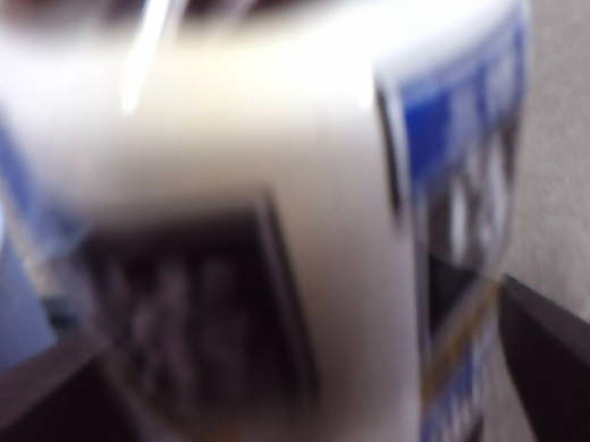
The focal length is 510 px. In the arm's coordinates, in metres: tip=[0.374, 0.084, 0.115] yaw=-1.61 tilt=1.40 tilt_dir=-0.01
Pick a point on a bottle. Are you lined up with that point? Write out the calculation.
Bottle: at (260, 184)
Going straight down, the gripper lands at: (339, 292)
Error right in the image ≈ 0.002 m
Error up in the image ≈ -0.054 m (measured in the arm's xy plane; from this camera angle, the point appears above the landing spot)
Image right, in the arm's axes = (cos(yaw), sin(yaw)) = (cos(-1.61), sin(-1.61)) = (-0.039, -0.999)
Image up, in the arm's axes = (-sin(yaw), cos(yaw)) = (0.999, -0.039)
Move = error right × image right + error up × image up = 0.002 × (-0.039, -0.999) + (-0.054) × (0.999, -0.039) = (-0.054, 0.000) m
Target = tip + move = (0.374, 0.084) + (-0.054, 0.000) = (0.320, 0.084) m
Length of the move = √((-0.054)² + 0.000²) = 0.054 m
Lined up (within 0.02 m)? 0.054 ≥ 0.02, so no
